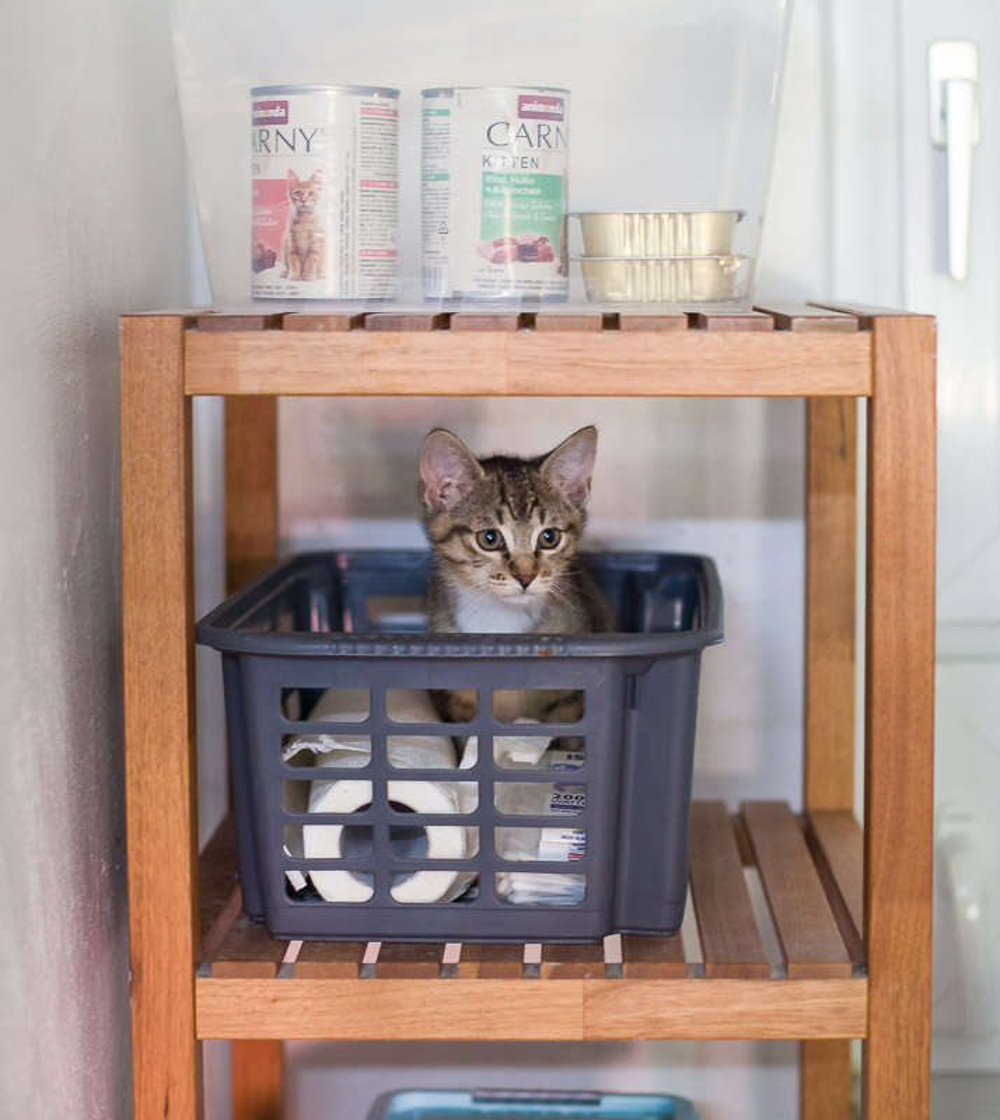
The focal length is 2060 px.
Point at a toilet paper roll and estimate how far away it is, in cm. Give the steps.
Pixel: (433, 835)
Endpoints: (303, 830), (469, 849)
Apparent size = √((469 - 303)² + (849 - 830)²) = 167 px
Actual size ≈ 8.6 cm
Distance = focal length × actual size / apparent size = 2060 × 8.6 / 167 = 106.1 cm
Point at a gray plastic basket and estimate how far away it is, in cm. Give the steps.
Pixel: (391, 842)
Endpoints: (231, 741), (689, 762)
Apparent size = √((689 - 231)² + (762 - 741)²) = 458 px
Actual size ≈ 23.5 cm
Distance = focal length × actual size / apparent size = 2060 × 23.5 / 458 = 105.7 cm
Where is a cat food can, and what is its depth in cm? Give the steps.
Pixel: (324, 192)
Endpoints: (324, 298), (327, 86)
Apparent size = √((327 - 324)² + (298 - 86)²) = 212 px
Actual size ≈ 10.7 cm
Distance = focal length × actual size / apparent size = 2060 × 10.7 / 212 = 104.0 cm
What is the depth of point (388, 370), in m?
1.00
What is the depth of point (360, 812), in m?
1.07
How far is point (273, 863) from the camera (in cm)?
105.3
